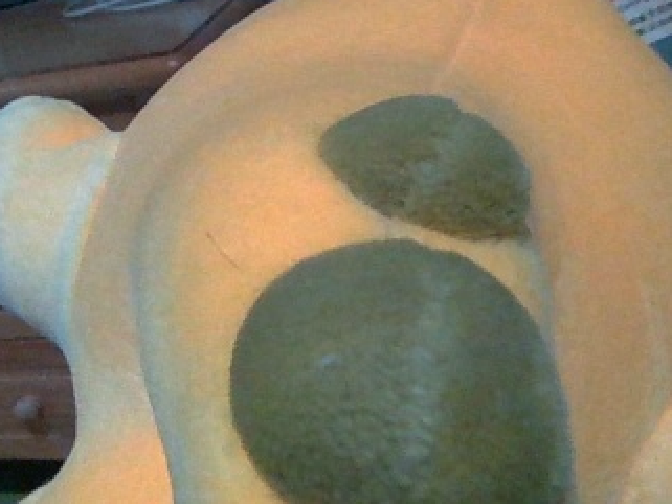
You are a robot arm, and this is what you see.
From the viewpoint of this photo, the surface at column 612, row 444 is 0.118 m away.
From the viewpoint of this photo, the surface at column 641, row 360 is 0.121 m away.
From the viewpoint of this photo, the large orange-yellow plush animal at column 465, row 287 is 0.066 m away.
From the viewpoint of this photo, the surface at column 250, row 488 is 0.063 m away.
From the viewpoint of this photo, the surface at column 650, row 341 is 0.122 m away.
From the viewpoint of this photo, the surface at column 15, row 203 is 0.155 m away.
